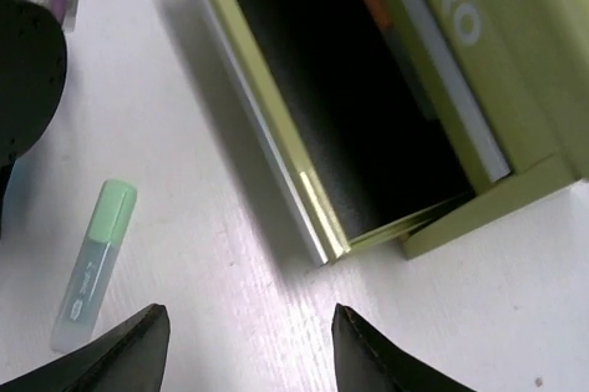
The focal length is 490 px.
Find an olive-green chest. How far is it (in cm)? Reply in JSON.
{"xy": [568, 71], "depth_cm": 17.1}
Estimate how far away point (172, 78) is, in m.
0.36
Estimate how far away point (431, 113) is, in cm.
34.0
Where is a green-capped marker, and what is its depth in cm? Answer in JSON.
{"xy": [93, 264], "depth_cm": 32.5}
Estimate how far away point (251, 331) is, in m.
0.34
